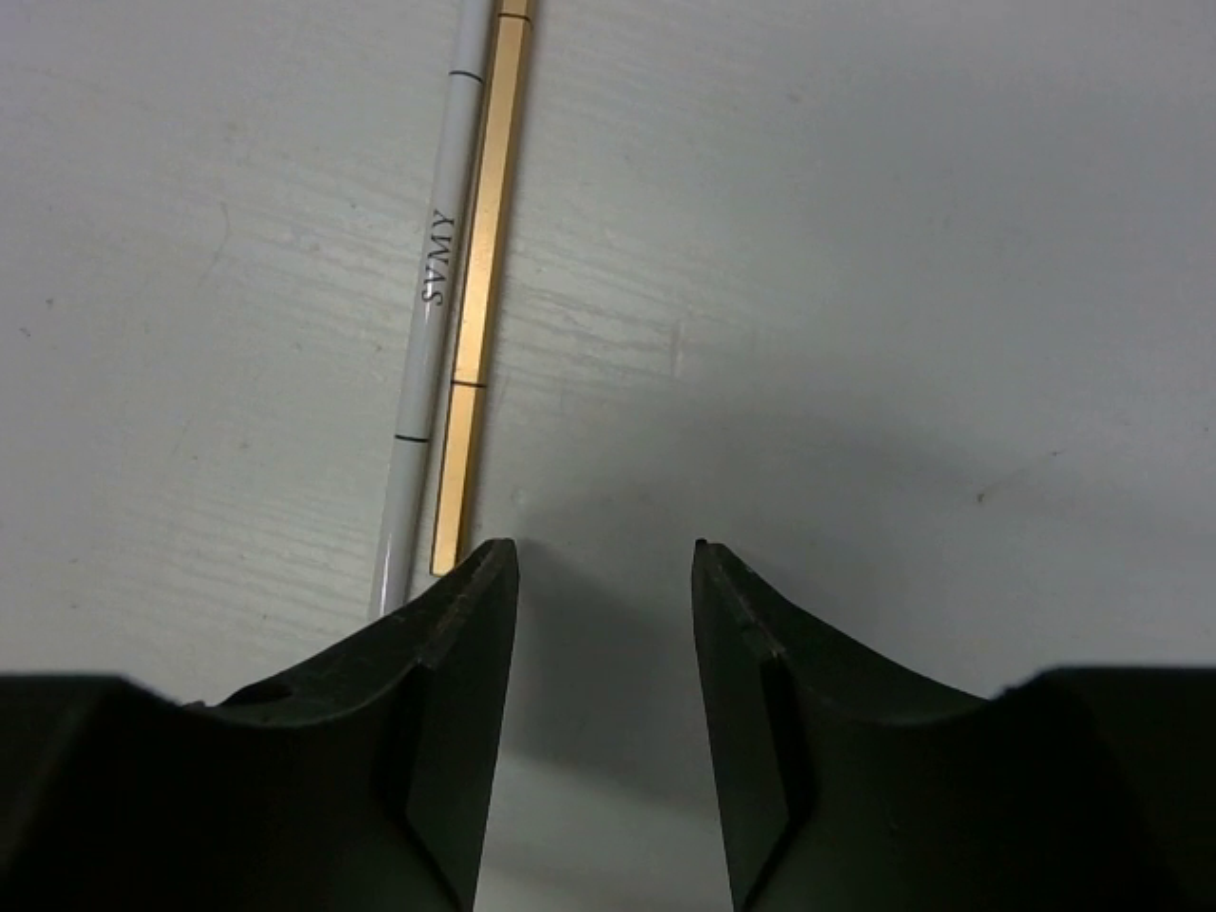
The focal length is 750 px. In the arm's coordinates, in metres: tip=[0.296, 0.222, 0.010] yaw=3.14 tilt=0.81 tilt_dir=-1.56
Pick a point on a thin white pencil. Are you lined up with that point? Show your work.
Thin white pencil: at (466, 80)
Going straight down, the gripper lands at: (602, 552)
Offset right in the picture ≈ -0.027 m
Offset up in the picture ≈ 0.096 m
Picture right, in the arm's axes = (cos(yaw), sin(yaw)) = (cos(3.14), sin(3.14)) = (-1.000, 0.002)
Picture up, in the arm's axes = (-sin(yaw), cos(yaw)) = (-0.002, -1.000)
Move = offset right * picture right + offset up * picture up = -0.027 * (-1.000, 0.002) + 0.096 * (-0.002, -1.000) = (0.027, -0.096) m
Goal = tip + move = (0.296, 0.222) + (0.027, -0.096) = (0.323, 0.126) m
Length of the move = sqrt(0.027^2 + (-0.096)^2) = 0.100 m
Lined up (within 0.02 m)? 0.100 >= 0.02, so no
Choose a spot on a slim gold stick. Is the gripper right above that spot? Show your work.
Slim gold stick: at (487, 236)
Going straight down, the gripper lands at: (602, 552)
Offset right in the picture ≈ -0.022 m
Offset up in the picture ≈ 0.064 m
Picture right, in the arm's axes = (cos(yaw), sin(yaw)) = (cos(3.14), sin(3.14)) = (-1.000, 0.002)
Picture up, in the arm's axes = (-sin(yaw), cos(yaw)) = (-0.002, -1.000)
Move = offset right * picture right + offset up * picture up = -0.022 * (-1.000, 0.002) + 0.064 * (-0.002, -1.000) = (0.022, -0.064) m
Goal = tip + move = (0.296, 0.222) + (0.022, -0.064) = (0.318, 0.158) m
Length of the move = sqrt(0.022^2 + (-0.064)^2) = 0.068 m
Lined up (within 0.02 m)? 0.068 >= 0.02, so no
